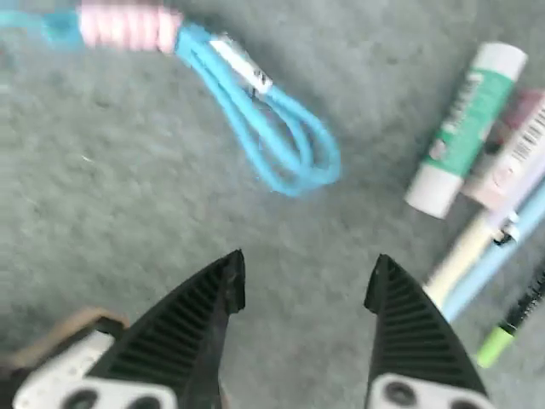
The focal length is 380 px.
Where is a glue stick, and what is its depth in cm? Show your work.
Position in the image: (464, 128)
Edge pixels: (424, 211), (507, 44)
Span in the image = √((507 − 424)² + (211 − 44)²) = 186 px
Physical span ≈ 8.3 cm
Depth = focal length × physical span / span in the image = 380 × 8.3 / 186 = 17.0 cm
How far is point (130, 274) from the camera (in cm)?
20.4
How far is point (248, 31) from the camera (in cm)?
17.6
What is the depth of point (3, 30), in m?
0.166
